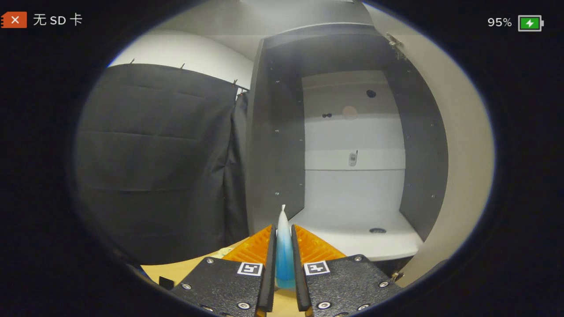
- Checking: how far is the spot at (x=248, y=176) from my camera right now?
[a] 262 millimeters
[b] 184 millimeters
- a
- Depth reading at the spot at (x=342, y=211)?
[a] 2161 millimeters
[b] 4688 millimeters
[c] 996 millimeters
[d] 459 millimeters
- d
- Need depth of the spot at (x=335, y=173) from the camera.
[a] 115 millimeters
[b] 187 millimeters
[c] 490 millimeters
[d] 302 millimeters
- c
